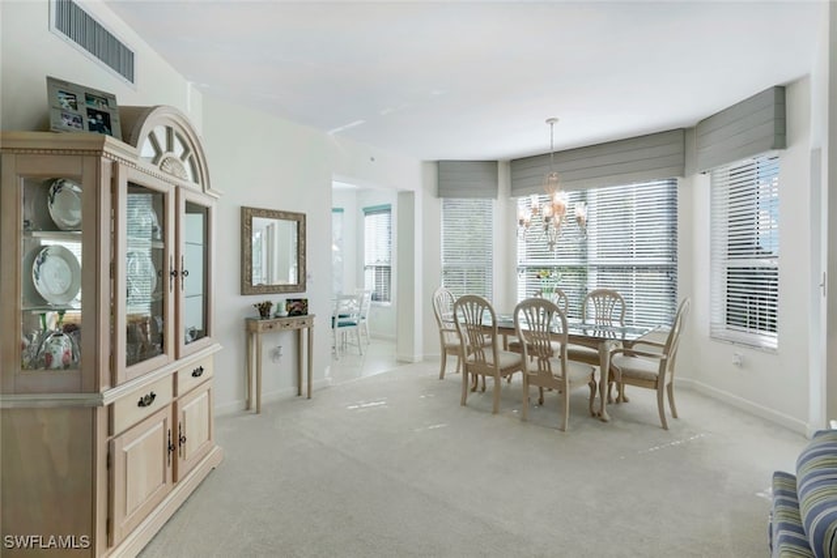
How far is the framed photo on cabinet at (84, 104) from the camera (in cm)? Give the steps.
Endpoints: (47, 104), (119, 113)
Actual size: about 32.9 cm
Apparent size = sqrt((119 - 47)^2 + (113 - 104)^2) = 73 px
Focal length: about 410 px
Depth = focal length * actual size / apparent size = 410 * 32.9 / 73 = 184.8 cm
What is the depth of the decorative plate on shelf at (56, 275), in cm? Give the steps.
Endpoints: (55, 244), (55, 306)
Actual size: about 26.9 cm
Apparent size = 306 - 244 = 62 px
Depth = focal length * actual size / apparent size = 410 * 26.9 / 62 = 177.9 cm
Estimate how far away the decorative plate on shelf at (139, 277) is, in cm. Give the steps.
Endpoints: (140, 252), (140, 303)
Actual size: about 25.8 cm
Apparent size = 303 - 252 = 51 px
Depth = focal length * actual size / apparent size = 410 * 25.8 / 51 = 207.4 cm
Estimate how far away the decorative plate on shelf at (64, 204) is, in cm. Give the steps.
Endpoints: (64, 178), (64, 230)
Actual size: about 23.1 cm
Apparent size = 230 - 178 = 52 px
Depth = focal length * actual size / apparent size = 410 * 23.1 / 52 = 182.1 cm
